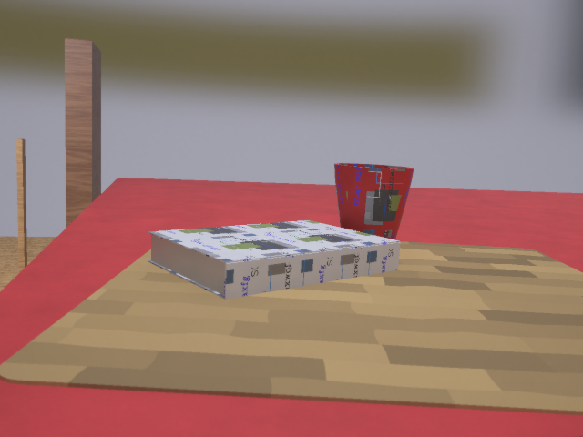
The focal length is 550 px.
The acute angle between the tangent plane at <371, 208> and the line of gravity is 10°.
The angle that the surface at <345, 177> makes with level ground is 83°.
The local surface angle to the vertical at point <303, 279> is 0°.
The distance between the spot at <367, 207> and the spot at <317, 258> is 13 cm.
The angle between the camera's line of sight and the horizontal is 9°.
